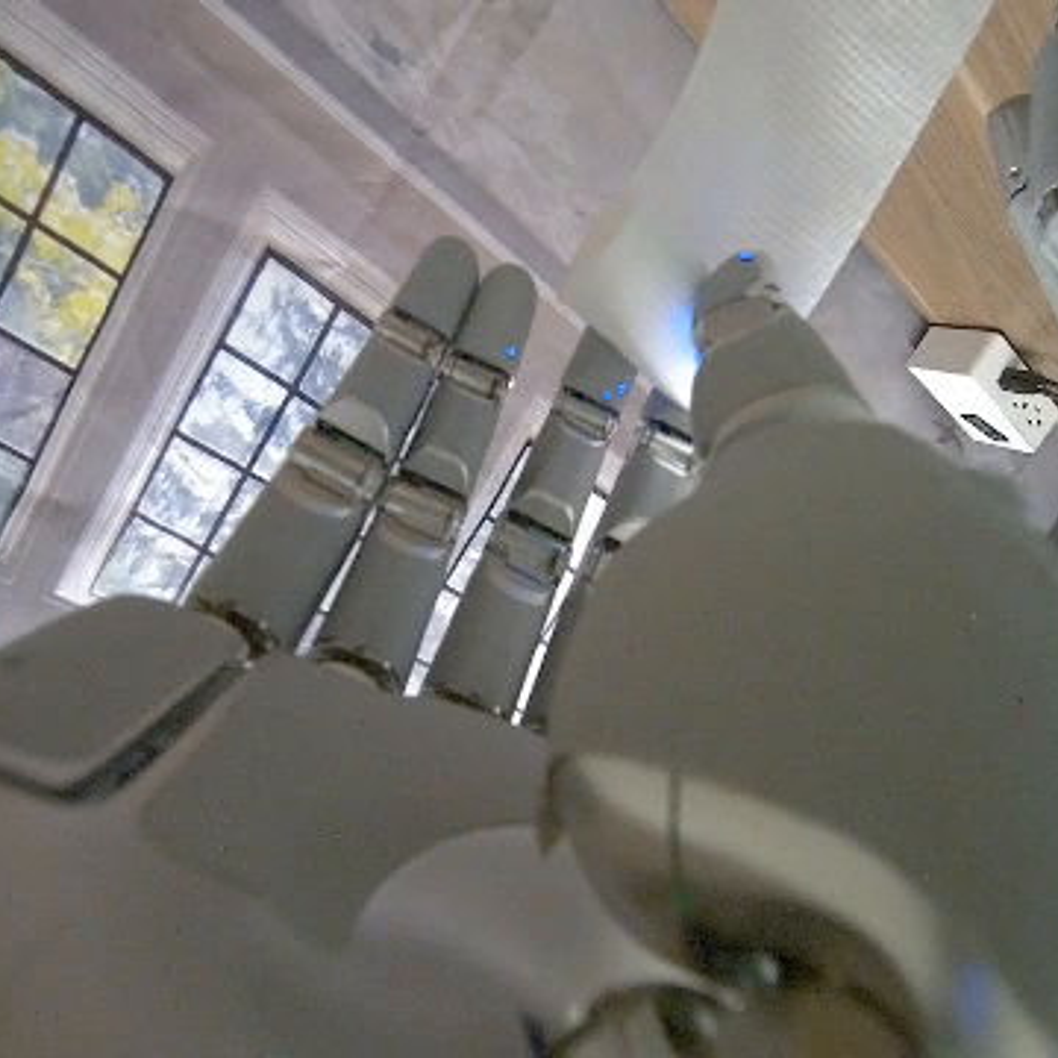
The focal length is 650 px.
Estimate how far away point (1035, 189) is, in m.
0.139
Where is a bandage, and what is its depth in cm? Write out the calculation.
Position in the image: (792, 133)
Endpoints: (671, 109), (867, 220)
Apparent size = √((867 - 671)² + (220 - 109)²) = 225 px
Real size ≈ 4.0 cm
Distance = focal length · real size / apparent size = 650 · 4.0 / 225 = 11.6 cm
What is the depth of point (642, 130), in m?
0.502
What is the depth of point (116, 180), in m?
0.406
